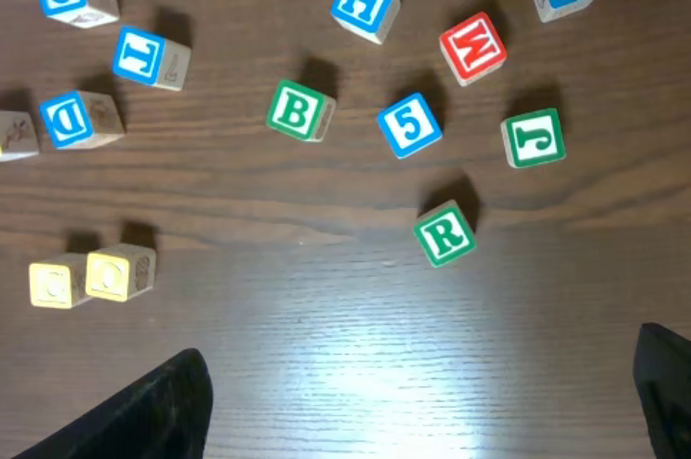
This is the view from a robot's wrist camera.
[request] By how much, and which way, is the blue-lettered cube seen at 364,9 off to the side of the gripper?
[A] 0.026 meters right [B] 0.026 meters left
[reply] [B] 0.026 meters left
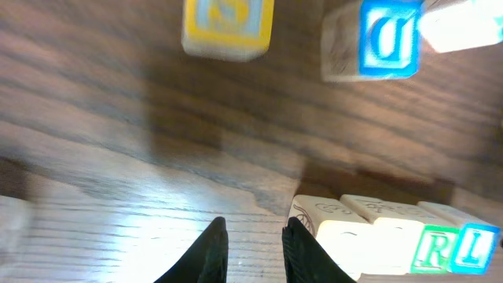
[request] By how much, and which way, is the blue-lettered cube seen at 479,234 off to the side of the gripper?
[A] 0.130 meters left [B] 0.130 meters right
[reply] [B] 0.130 meters right
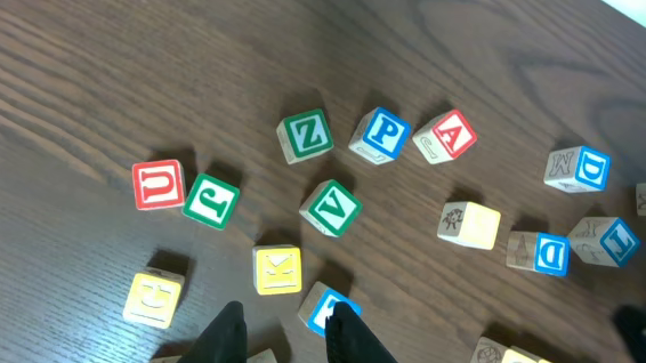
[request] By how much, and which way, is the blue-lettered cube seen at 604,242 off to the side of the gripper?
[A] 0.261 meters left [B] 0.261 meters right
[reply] [B] 0.261 meters right
